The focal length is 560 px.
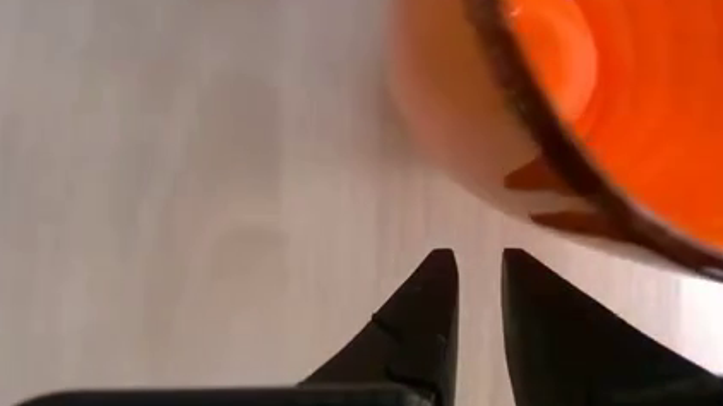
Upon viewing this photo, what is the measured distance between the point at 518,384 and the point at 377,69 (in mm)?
97

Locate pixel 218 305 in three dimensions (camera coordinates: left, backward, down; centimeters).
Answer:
(3.7, -15.5, 2.7)

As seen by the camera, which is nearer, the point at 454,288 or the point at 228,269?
the point at 454,288

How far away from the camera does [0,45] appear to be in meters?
0.145

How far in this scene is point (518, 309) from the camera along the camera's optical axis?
8.6 cm

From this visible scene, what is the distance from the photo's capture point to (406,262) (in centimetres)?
16.2

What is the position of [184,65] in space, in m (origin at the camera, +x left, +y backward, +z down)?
(0.046, -0.151, -0.036)

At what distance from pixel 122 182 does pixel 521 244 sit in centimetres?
11.2

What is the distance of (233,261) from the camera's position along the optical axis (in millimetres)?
155

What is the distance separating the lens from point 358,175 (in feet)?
0.517

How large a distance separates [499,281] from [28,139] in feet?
0.430

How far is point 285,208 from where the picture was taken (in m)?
0.156

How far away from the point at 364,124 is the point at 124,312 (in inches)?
3.13

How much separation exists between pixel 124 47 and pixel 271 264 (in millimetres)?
68

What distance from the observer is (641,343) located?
6.6cm

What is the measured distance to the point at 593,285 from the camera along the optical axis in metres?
0.180

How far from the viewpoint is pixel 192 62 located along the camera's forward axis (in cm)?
15.1

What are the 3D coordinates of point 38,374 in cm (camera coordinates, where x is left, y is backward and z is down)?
(8.0, -15.0, 4.2)

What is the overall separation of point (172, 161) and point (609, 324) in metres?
0.118

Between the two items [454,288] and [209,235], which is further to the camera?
[209,235]

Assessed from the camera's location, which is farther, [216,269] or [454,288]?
[216,269]
